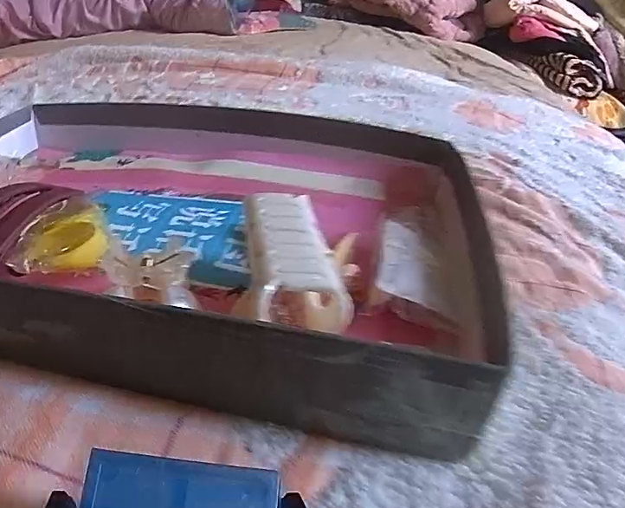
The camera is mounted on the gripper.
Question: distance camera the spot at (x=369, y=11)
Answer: 63 in

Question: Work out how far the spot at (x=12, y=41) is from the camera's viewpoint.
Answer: 46 in

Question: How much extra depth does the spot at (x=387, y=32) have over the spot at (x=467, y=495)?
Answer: 50 in

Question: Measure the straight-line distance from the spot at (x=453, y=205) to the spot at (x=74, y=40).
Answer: 47 in

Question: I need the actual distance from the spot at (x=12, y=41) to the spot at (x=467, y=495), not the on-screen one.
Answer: 57 in

